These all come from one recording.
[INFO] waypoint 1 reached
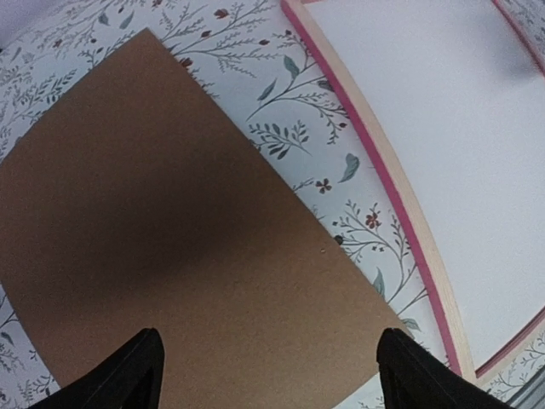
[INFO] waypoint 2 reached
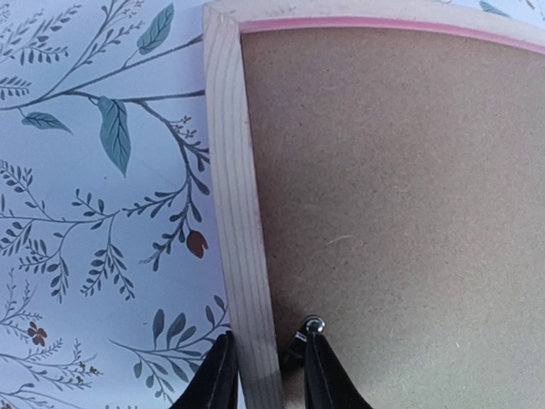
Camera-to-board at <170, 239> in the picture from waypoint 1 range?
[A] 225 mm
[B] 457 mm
[A] 225 mm
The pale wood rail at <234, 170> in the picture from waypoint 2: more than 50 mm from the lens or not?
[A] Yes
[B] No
[A] Yes
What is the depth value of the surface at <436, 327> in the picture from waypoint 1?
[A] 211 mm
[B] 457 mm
[A] 211 mm
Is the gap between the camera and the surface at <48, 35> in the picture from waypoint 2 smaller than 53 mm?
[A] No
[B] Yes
[A] No
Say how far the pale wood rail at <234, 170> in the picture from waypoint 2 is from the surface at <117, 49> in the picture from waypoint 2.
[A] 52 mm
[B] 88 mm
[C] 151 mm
[B] 88 mm
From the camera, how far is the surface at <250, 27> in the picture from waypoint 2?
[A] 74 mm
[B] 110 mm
[B] 110 mm
